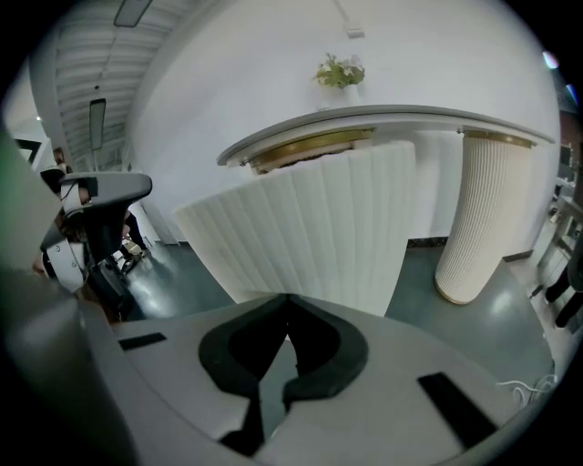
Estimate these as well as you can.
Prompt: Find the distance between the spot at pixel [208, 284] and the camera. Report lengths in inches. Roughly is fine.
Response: 45 in.

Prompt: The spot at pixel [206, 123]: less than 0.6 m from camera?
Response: No.

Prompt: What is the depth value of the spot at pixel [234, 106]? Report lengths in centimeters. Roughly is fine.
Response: 71 cm.

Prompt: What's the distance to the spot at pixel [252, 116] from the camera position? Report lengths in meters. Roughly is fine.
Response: 0.72 m.

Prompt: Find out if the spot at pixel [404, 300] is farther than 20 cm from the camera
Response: Yes.

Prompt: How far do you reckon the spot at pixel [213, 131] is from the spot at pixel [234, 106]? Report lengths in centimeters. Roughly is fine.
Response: 28 cm.

